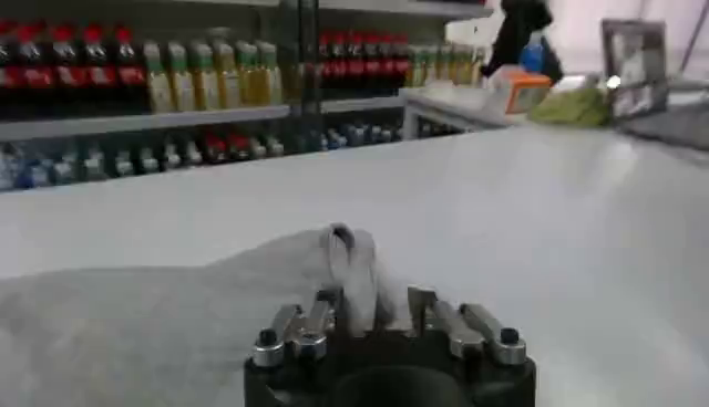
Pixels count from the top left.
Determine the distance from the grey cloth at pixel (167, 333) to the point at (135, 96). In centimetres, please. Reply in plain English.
Somewhere around 112.0 centimetres.
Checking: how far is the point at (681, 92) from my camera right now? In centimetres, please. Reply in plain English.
Somewhere near 154.0 centimetres.
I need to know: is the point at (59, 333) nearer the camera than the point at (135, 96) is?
yes
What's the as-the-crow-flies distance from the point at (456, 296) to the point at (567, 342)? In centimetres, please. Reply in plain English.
8.3 centimetres or so.
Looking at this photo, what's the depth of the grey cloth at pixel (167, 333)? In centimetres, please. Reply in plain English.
About 23.8 centimetres from the camera.
